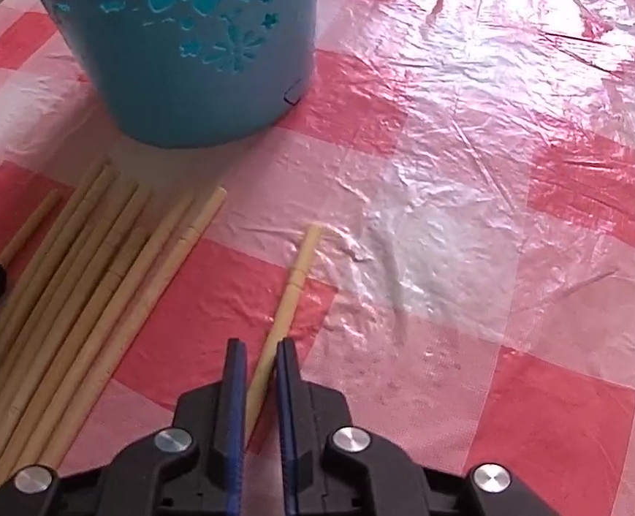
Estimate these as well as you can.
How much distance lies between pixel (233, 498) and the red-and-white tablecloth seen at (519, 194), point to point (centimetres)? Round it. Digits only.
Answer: 14
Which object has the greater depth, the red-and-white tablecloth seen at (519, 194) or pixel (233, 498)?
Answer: red-and-white tablecloth seen at (519, 194)
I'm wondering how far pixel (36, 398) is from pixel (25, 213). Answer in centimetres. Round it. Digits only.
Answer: 8
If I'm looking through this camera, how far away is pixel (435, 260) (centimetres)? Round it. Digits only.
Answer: 14
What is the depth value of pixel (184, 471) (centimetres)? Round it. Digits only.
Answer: 7
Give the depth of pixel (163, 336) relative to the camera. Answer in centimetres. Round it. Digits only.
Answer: 13
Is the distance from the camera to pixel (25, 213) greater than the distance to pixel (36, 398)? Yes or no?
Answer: Yes.
